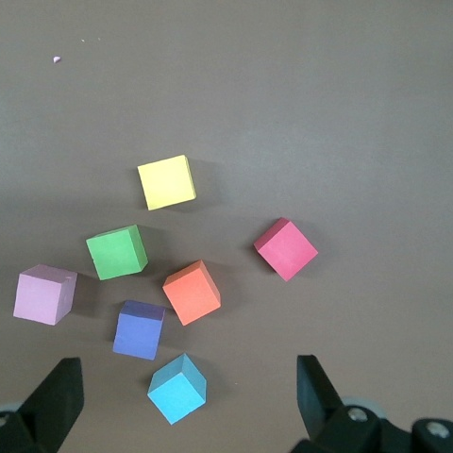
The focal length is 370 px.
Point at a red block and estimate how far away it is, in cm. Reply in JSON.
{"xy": [192, 293], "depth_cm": 49.7}
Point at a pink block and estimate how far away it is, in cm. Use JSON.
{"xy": [45, 287], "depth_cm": 49.3}
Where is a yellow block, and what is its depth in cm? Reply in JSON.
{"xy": [167, 183], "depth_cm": 48.2}
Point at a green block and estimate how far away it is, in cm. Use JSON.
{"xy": [116, 250], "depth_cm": 49.0}
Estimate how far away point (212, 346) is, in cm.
56.8
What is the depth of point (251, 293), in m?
0.557
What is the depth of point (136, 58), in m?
0.517
